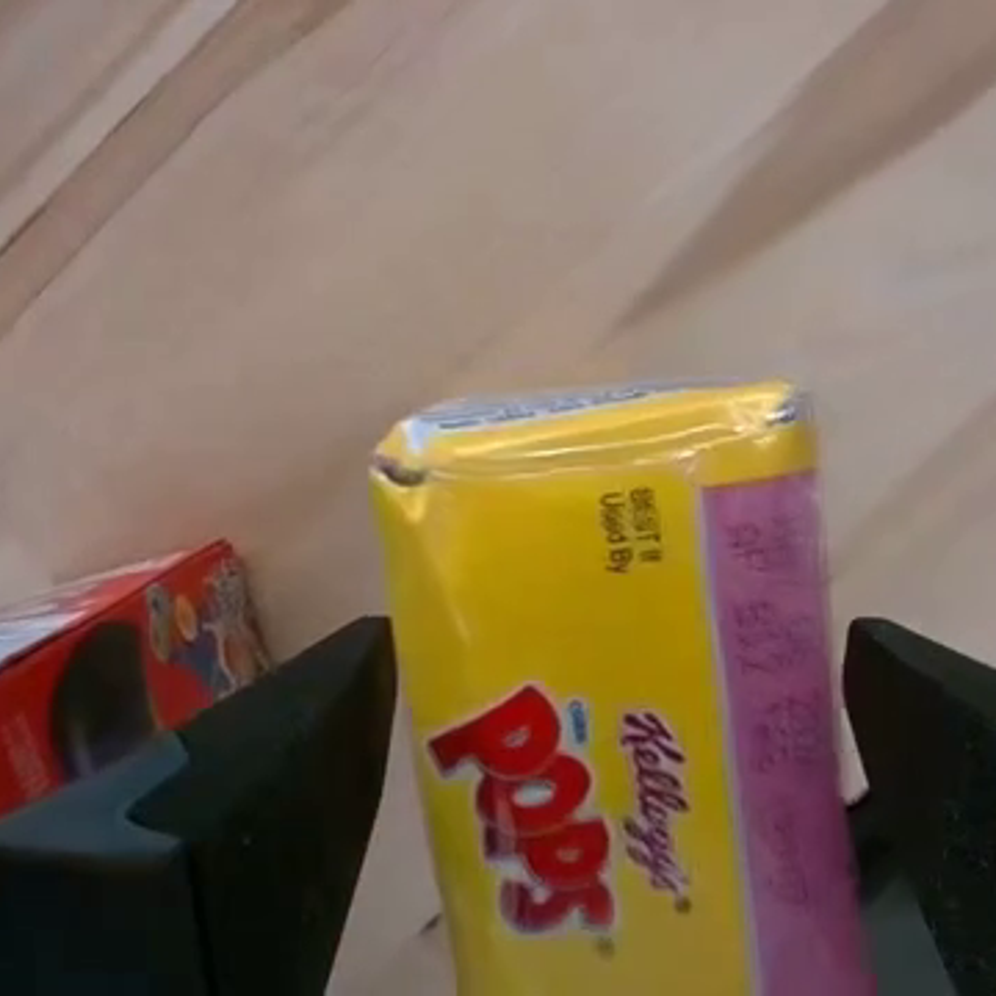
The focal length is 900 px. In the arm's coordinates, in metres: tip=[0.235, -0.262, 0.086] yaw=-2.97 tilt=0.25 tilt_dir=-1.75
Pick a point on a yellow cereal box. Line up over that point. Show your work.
Yellow cereal box: pixel (604, 524)
Spot straight below the gripper: (633, 661)
Error right in the picture ≈ -0.008 m
Error up in the picture ≈ 0.021 m
Picture right, in the arm's axes = (cos(yaw), sin(yaw)) = (cos(-2.97), sin(-2.97)) = (-0.985, -0.171)
Picture up, in the arm's axes = (-sin(yaw), cos(yaw)) = (0.171, -0.985)
Move = error right × picture right + error up × picture up = -0.008 × (-0.985, -0.171) + 0.021 × (0.171, -0.985) = (0.011, -0.019) m
Goal = tip + move = (0.235, -0.262) + (0.011, -0.019) = (0.246, -0.281) m
Length of the move = √(0.011² + (-0.019)²) = 0.022 m
Lined up before the move (within 0.02 m)? 0.022 ≥ 0.02, so no
